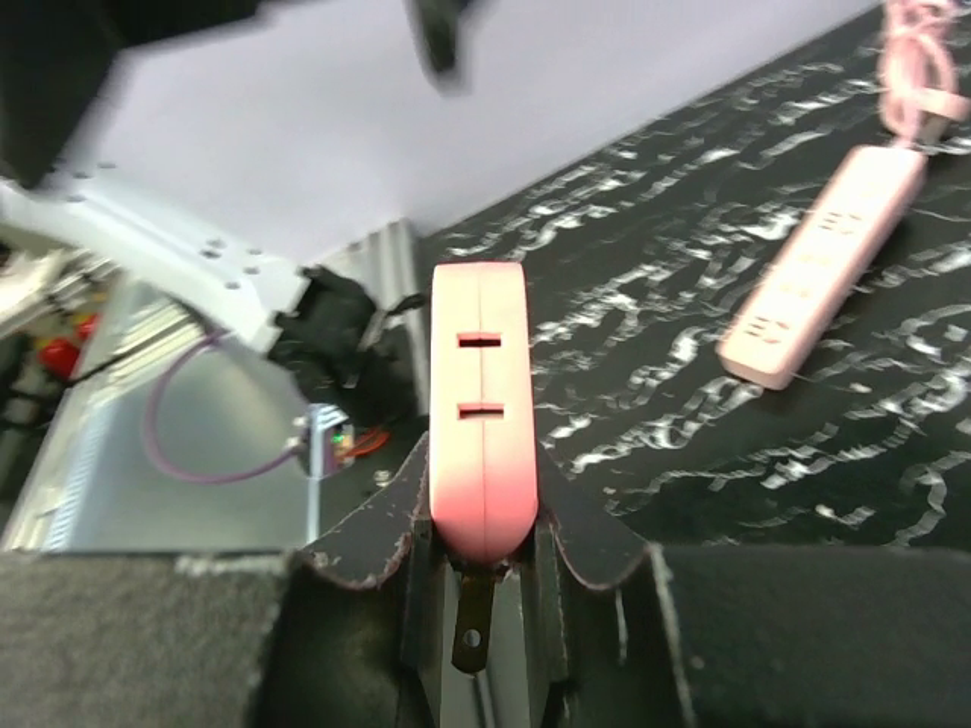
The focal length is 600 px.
**What's the grasp width for the pink power strip located at x=483, y=492?
A: 0.050 m B: 0.016 m C: 0.089 m D: 0.028 m**
B

**The pink power strip located at x=483, y=492 length?
A: 0.051 m B: 0.104 m**
A

